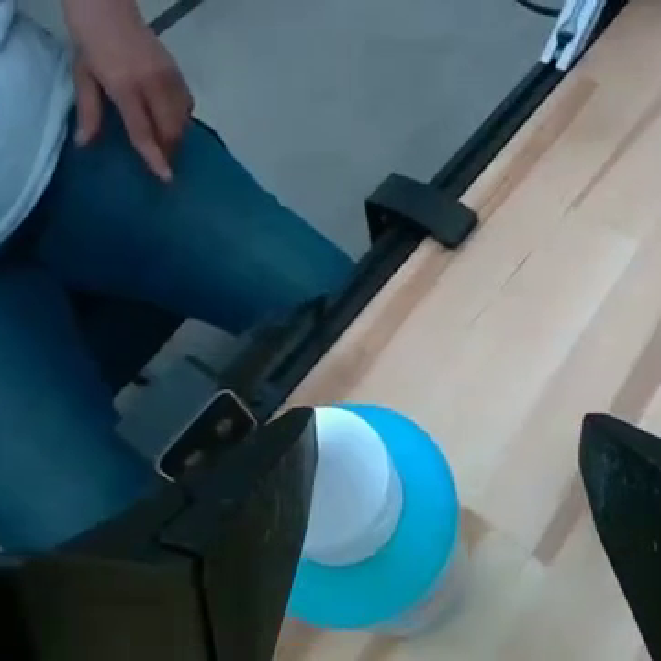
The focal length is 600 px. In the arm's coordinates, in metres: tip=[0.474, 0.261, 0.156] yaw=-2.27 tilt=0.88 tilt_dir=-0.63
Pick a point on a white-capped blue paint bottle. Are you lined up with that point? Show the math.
White-capped blue paint bottle: at (380, 568)
Spot straight below the gripper: (451, 488)
Offset right in the image: about -0.016 m
Offset up in the image: about -0.018 m
Image right, in the arm's axes = (cos(yaw), sin(yaw)) = (cos(-2.27), sin(-2.27)) = (-0.644, -0.765)
Image up, in the arm's axes = (-sin(yaw), cos(yaw)) = (0.765, -0.644)
Move = offset right * image right + offset up * image up = -0.016 * (-0.644, -0.765) + (-0.018) * (0.765, -0.644) = (-0.003, 0.024) m
Goal = tip + move = (0.474, 0.261) + (-0.003, 0.024) = (0.471, 0.285) m
Length of the move = sqrt((-0.003)^2 + 0.024^2) = 0.024 m
Lined up (within 0.02 m)? 0.024 >= 0.02, so no
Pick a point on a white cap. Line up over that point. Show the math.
White cap: at (355, 507)
Spot straight below the gripper: (451, 488)
Offset right in the image: about -0.020 m
Offset up in the image: about -0.009 m
Image right, in the arm's axes = (cos(yaw), sin(yaw)) = (cos(-2.27), sin(-2.27)) = (-0.644, -0.765)
Image up, in the arm's axes = (-sin(yaw), cos(yaw)) = (0.765, -0.644)
Move = offset right * image right + offset up * image up = -0.020 * (-0.644, -0.765) + (-0.009) * (0.765, -0.644) = (0.006, 0.021) m
Goal = tip + move = (0.474, 0.261) + (0.006, 0.021) = (0.480, 0.282) m
Length of the move = sqrt(0.006^2 + 0.021^2) = 0.022 m
Already lined up (within 0.02 m)? 0.022 >= 0.02, so no
